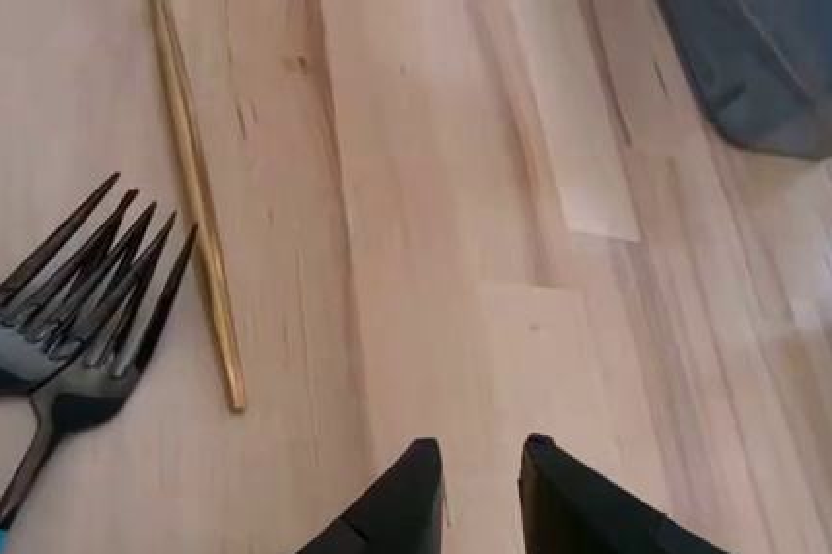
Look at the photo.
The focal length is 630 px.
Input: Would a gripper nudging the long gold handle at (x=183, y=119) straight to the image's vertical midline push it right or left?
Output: right
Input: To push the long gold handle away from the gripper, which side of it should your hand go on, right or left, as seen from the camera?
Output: right
